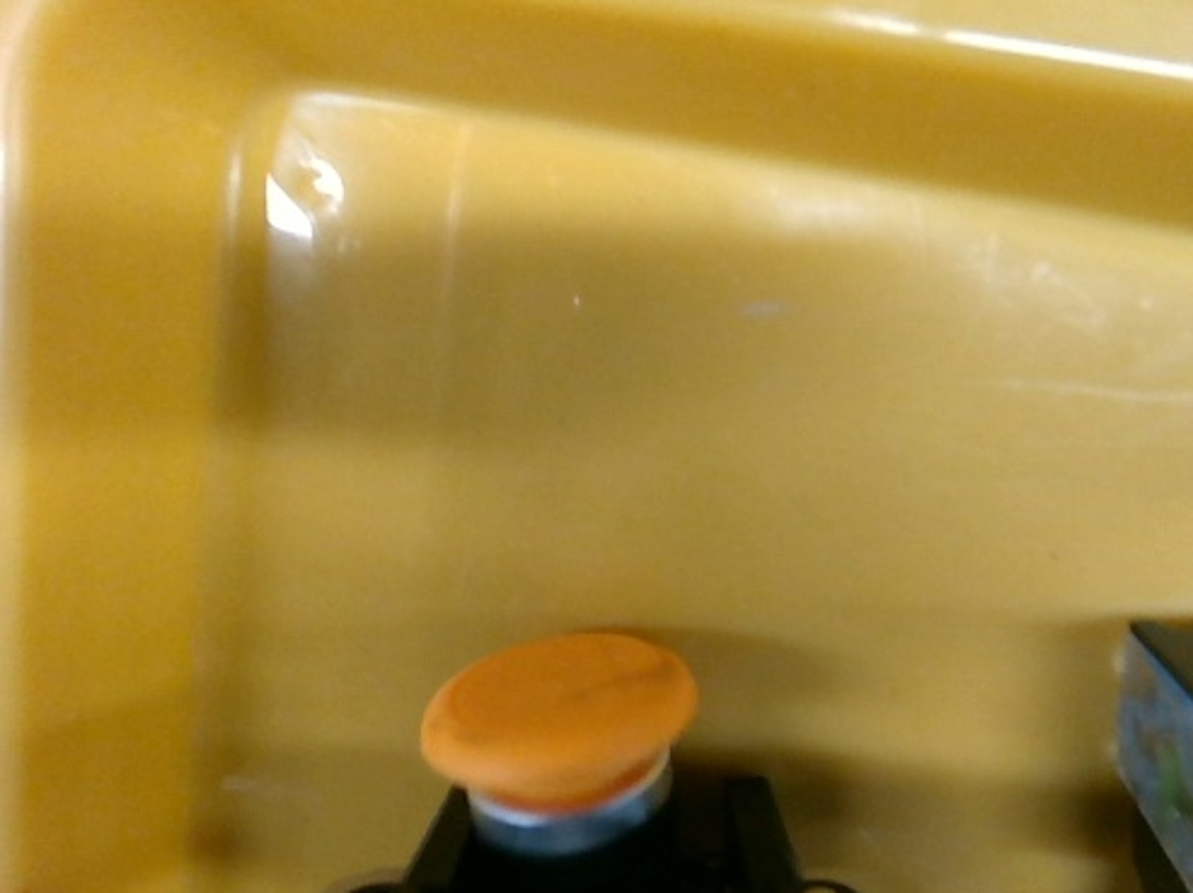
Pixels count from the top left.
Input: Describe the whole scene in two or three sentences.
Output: The view looks down into a glossy yellow tray or bin with raised walls and a few scuffs and bright reflections on its floor. At the bottom, an orange rounded tip on a silvery collar sits between dark parts, apparently belonging to the gripper. Part of a dark, boxy object with a bluish patterned side is visible at the right edge.
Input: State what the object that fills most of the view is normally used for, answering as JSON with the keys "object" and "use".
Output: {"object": "yellow tray or bin", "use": "holding, storing or carrying items"}
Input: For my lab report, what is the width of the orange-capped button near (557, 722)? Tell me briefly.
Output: Width-wise, the orange-capped button near (557, 722) comes in at 38 mm.
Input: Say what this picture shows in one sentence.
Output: A gripper with an orange rounded tip is over a mostly empty yellow tray, with part of a dark, boxy object at the right edge.
